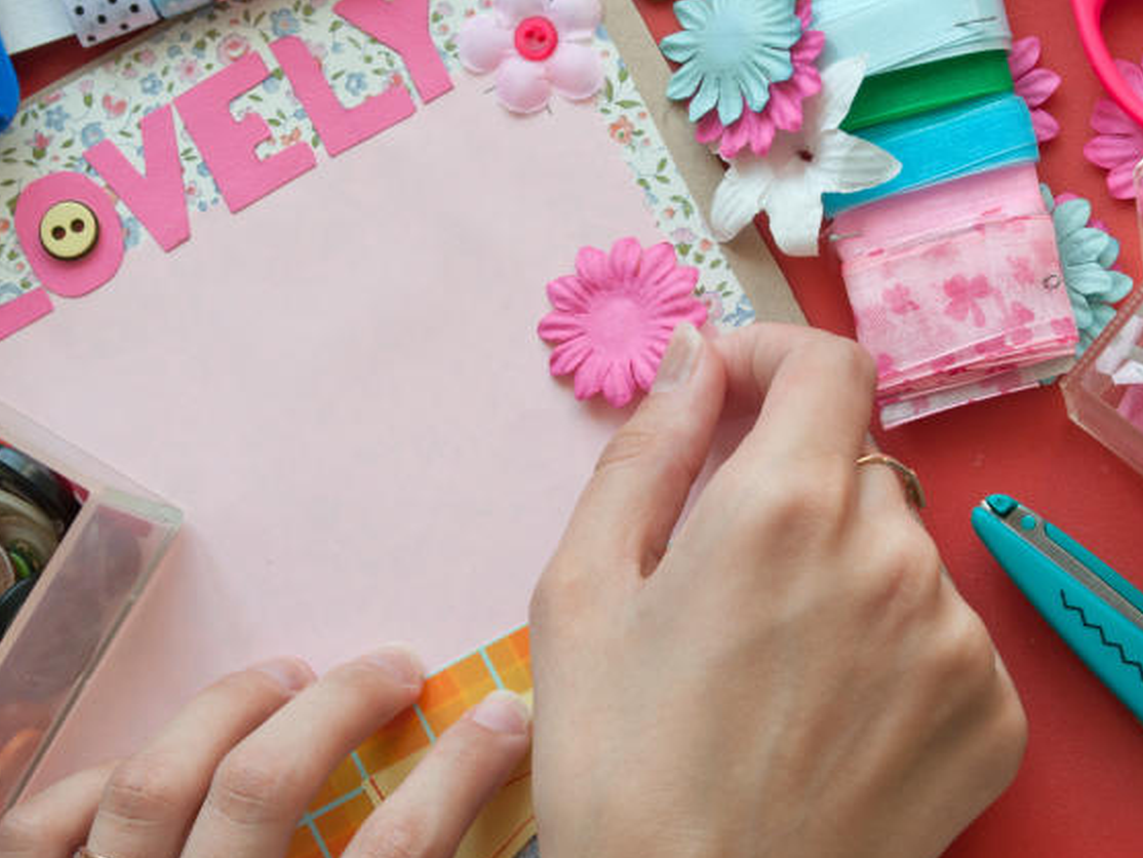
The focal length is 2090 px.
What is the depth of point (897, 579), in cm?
36.5
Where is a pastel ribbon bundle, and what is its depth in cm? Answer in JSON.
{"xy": [949, 154], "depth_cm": 43.6}
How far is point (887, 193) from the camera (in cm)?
43.7
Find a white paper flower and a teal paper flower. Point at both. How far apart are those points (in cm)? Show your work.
White paper flower: at (803, 171), depth: about 44.0 cm
Teal paper flower: at (733, 40), depth: about 43.8 cm
Difference in the image plane: about 3.1 cm
Depth difference = 44.0 - 43.8 = 0.2 cm
Straight-line distance = sqrt(difference in the image plane^2 + depth difference^2) = sqrt(3.1^2 + 0.2^2) = 3.1 cm
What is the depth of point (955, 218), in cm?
43.7
